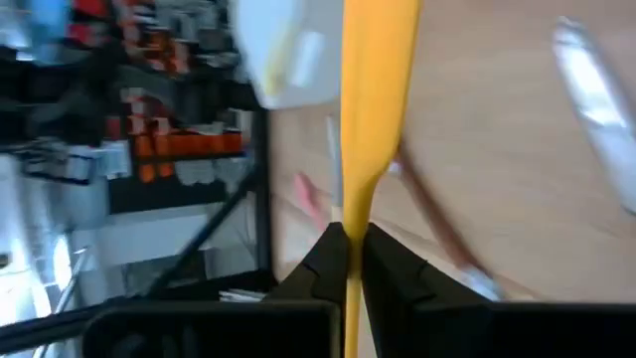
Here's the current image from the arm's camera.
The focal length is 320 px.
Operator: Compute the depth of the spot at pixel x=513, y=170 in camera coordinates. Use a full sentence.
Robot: In camera coordinates, the spot at pixel x=513, y=170 has a depth of 20 centimetres.
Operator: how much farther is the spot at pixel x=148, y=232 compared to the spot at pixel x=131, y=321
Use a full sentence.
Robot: The distance from the camera to the spot at pixel x=148, y=232 exceeds that to the spot at pixel x=131, y=321 by 438 centimetres.
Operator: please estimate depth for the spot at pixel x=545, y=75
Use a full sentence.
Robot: The range from the camera to the spot at pixel x=545, y=75 is 18 centimetres.
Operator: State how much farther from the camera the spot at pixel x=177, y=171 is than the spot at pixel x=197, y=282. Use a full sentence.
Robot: The spot at pixel x=177, y=171 is farther from the camera than the spot at pixel x=197, y=282 by 201 centimetres.
